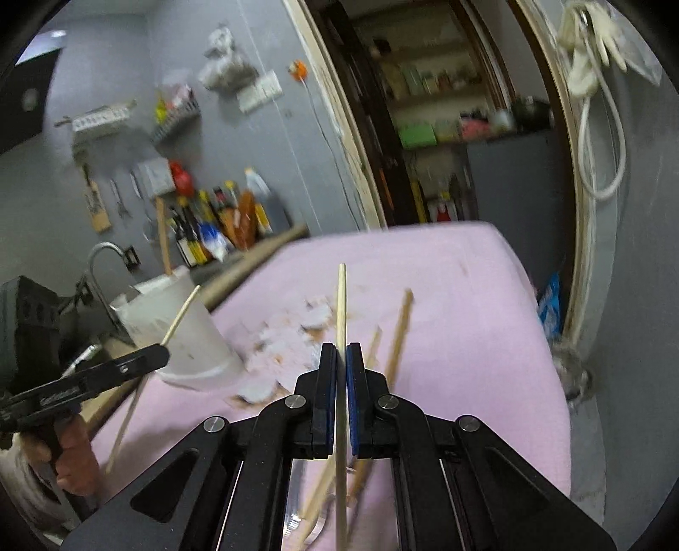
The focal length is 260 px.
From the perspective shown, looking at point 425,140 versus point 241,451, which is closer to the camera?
point 241,451

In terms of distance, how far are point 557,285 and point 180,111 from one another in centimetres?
166.7

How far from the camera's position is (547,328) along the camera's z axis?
83.1 cm

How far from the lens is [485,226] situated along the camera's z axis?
41.8cm

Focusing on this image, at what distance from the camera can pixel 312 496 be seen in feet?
0.414

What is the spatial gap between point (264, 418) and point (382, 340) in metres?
0.191

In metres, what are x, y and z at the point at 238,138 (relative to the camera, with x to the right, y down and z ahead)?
(-0.358, -0.527, 0.797)

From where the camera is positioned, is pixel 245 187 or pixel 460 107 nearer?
pixel 245 187

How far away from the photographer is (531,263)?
3.149ft

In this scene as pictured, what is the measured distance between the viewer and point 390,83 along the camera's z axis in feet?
4.904

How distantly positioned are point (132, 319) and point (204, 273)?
617 millimetres

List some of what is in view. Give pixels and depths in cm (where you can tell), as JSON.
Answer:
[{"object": "pink flowered cloth", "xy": [458, 322], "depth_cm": 22.6}, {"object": "faucet", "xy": [94, 275]}]

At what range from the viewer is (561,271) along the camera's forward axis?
85.1 cm

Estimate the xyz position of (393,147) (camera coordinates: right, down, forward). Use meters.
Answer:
(0.332, -0.799, 1.368)

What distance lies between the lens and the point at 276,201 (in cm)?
81.9

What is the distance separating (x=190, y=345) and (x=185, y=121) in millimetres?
1007

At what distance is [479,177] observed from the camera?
2.887 feet

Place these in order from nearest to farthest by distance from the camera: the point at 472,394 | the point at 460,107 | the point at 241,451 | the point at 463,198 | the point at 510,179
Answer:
1. the point at 241,451
2. the point at 472,394
3. the point at 510,179
4. the point at 463,198
5. the point at 460,107
